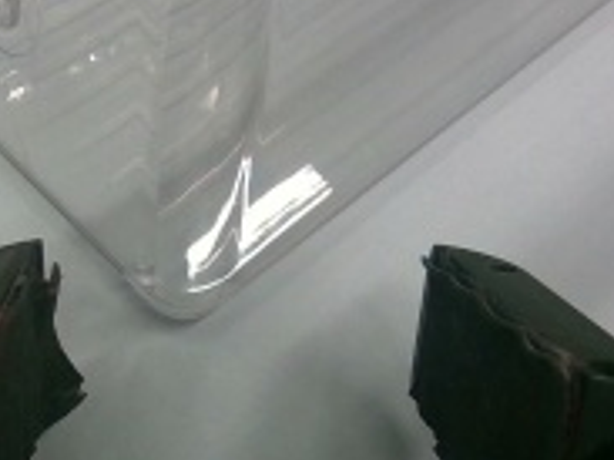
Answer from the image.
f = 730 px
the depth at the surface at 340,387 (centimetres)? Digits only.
12
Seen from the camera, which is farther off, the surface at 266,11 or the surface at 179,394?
surface at 266,11
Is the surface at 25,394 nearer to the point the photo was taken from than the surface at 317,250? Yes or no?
yes
